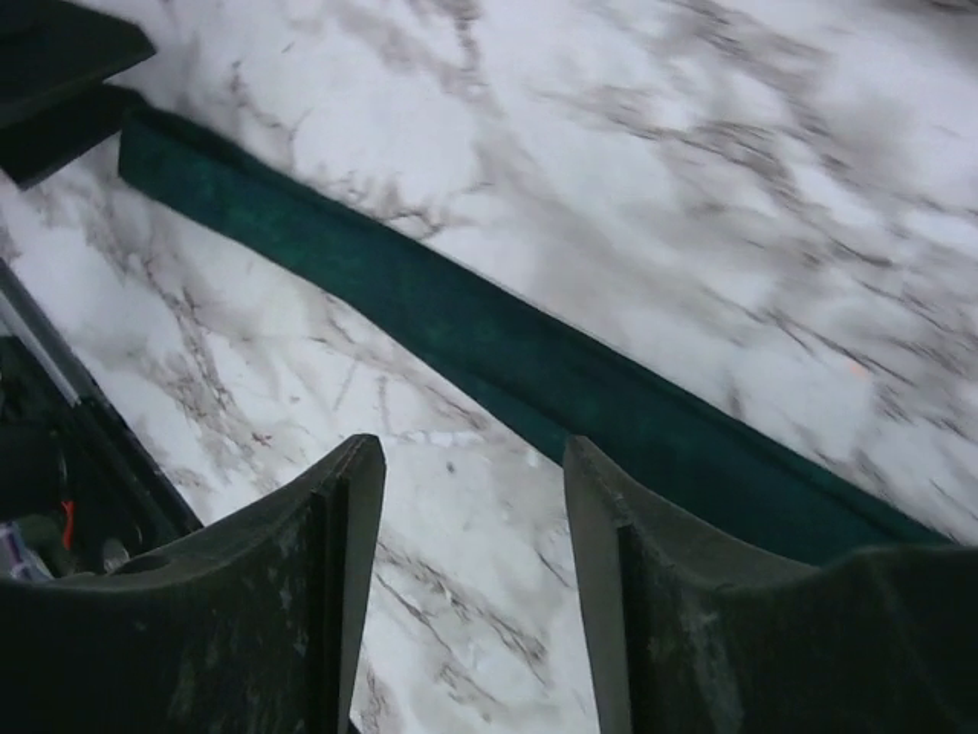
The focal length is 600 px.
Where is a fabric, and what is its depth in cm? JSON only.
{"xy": [541, 375], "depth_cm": 22.7}
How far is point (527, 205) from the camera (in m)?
0.23
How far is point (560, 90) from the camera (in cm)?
21.4
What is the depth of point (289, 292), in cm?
28.8
